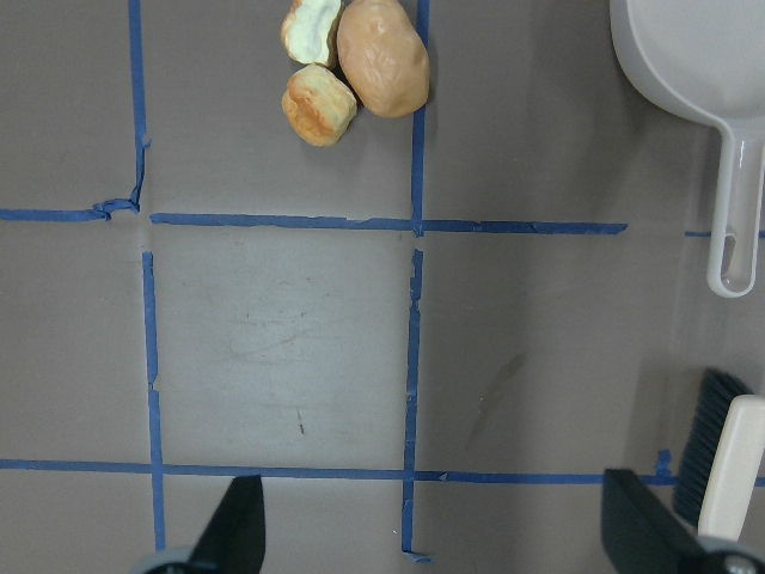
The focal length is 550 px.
Input: How far left or right should I steer the arm to line up with the dustpan handle at (x=739, y=179) in metres?
Output: 0.252 m to the right
Input: How far left or right should I steer the arm to line up with the golden-brown bread roll at (x=380, y=50) in metres?
Output: 0.018 m to the left
Input: Find the gripper-frame vertical offset from the pointing axis to the dustpan handle at (x=739, y=179). Report lengths in metres.
Output: 0.110 m up
Input: Along the line the hand is pointing, how far ahead of the fingertips does the dustpan handle at (x=739, y=179) lie in metres?
Output: 0.272 m
Input: How much up or down, in tool terms, separates the jaws' aim from the golden-brown bread roll at (x=380, y=50) in metres?
Output: 0.203 m up
